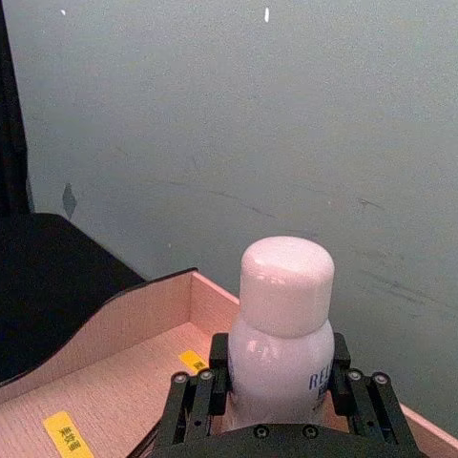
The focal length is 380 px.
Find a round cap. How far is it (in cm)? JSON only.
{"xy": [286, 277], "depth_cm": 12.1}
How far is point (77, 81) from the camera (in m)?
0.627
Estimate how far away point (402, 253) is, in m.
0.305
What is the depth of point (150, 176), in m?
0.541
